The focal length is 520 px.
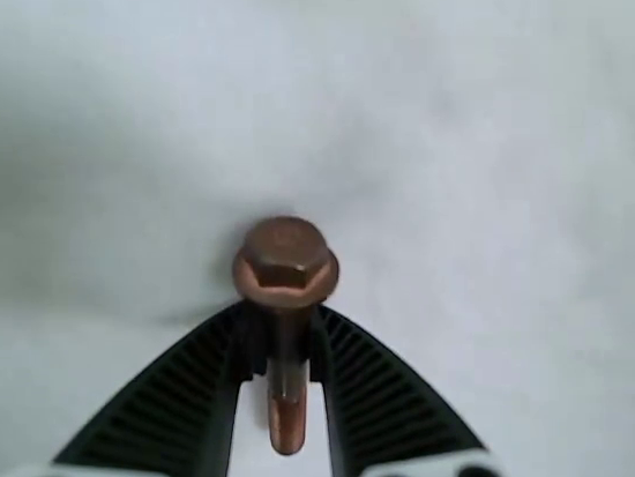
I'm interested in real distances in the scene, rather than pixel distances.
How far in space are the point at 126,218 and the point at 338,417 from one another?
67 millimetres

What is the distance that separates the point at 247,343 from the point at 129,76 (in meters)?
0.06

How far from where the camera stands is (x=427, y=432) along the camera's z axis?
0.09 meters

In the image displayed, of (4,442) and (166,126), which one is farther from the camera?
(4,442)

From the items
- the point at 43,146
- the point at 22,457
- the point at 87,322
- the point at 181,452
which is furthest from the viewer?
the point at 22,457

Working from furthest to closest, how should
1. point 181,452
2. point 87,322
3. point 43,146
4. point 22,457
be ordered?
point 22,457
point 87,322
point 43,146
point 181,452

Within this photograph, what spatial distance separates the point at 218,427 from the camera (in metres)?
0.09

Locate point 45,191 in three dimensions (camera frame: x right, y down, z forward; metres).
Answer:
(-0.060, -0.010, 0.115)

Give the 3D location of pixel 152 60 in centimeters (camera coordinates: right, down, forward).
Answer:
(-3.2, -3.5, 10.2)

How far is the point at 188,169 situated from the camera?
0.378 ft

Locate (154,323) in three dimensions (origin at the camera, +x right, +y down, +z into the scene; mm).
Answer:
(-44, 23, 139)

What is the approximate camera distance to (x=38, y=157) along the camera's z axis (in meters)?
0.11

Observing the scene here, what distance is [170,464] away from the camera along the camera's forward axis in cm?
8.2

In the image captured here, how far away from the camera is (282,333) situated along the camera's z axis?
0.12 m

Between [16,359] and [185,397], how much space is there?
0.07 m

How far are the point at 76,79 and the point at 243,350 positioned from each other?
0.07 meters

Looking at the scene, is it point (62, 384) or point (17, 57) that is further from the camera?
point (62, 384)

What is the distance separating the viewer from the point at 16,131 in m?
0.11

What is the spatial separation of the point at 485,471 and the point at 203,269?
0.08m

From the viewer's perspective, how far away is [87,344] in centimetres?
14.1

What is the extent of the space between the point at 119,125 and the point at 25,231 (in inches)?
1.43

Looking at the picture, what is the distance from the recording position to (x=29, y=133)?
107 mm

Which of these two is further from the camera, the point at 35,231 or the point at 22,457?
the point at 22,457
